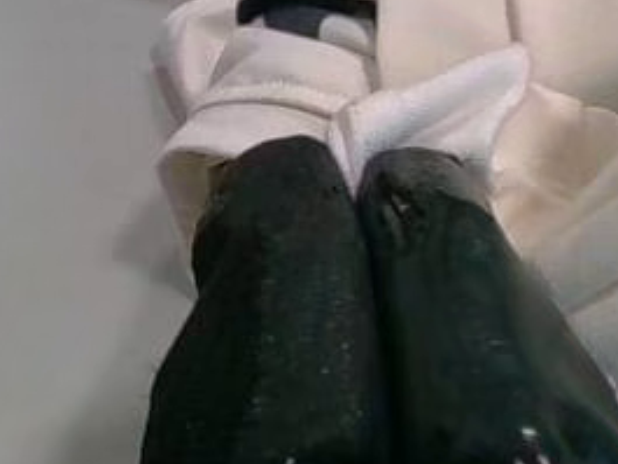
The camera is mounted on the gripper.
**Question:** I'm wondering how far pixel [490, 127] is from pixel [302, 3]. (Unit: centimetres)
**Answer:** It's about 14.3 cm.

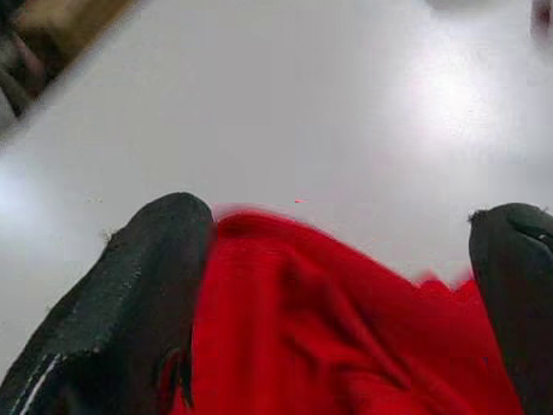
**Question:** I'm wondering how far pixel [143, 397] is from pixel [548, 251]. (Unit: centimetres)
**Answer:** It's about 6.3 cm.

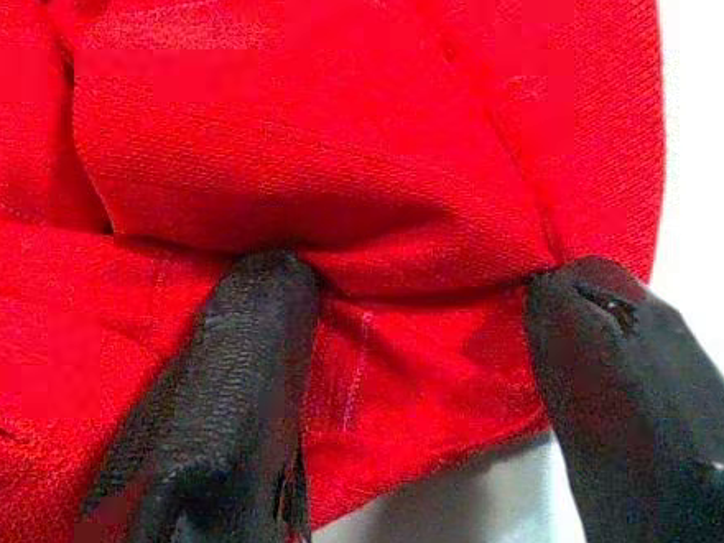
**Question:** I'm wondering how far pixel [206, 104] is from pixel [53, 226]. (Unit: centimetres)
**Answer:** It's about 3.5 cm.

